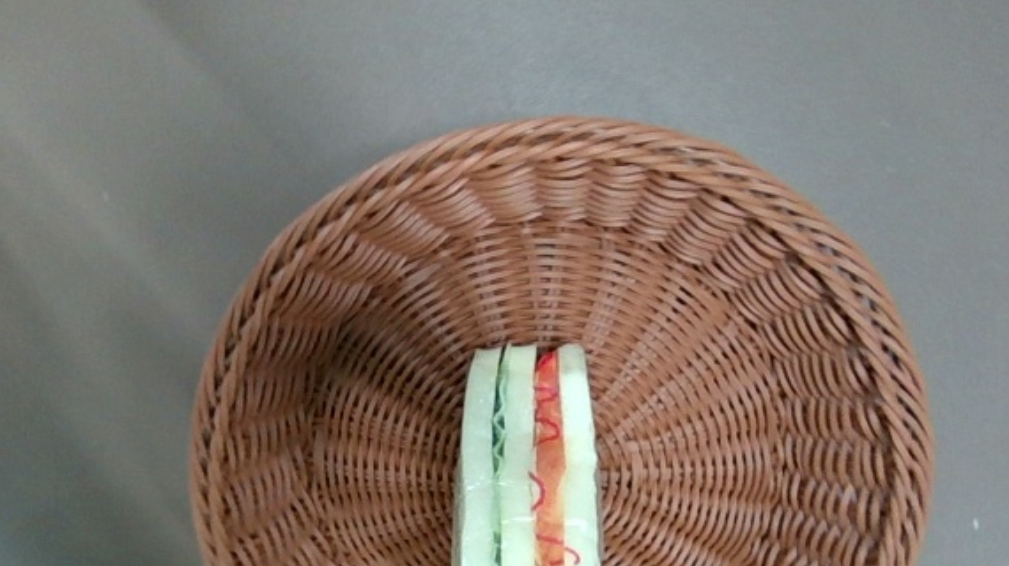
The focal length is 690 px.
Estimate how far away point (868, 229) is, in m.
0.296
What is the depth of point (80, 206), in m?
0.305
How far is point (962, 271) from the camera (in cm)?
29.9
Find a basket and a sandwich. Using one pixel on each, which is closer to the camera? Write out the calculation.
Basket: at (337, 382), depth: about 30.8 cm
Sandwich: at (530, 542), depth: about 24.2 cm
Compare the depths: 24.2 < 30.8
Closer to the camera: sandwich
